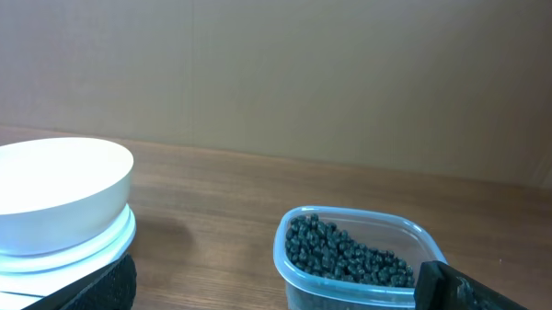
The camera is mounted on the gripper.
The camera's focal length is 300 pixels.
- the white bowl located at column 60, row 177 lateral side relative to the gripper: left
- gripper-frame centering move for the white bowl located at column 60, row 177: 0.278m to the left, 0.097m down
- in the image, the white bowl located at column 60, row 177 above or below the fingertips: above
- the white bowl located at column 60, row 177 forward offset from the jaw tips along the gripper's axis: 0.256m
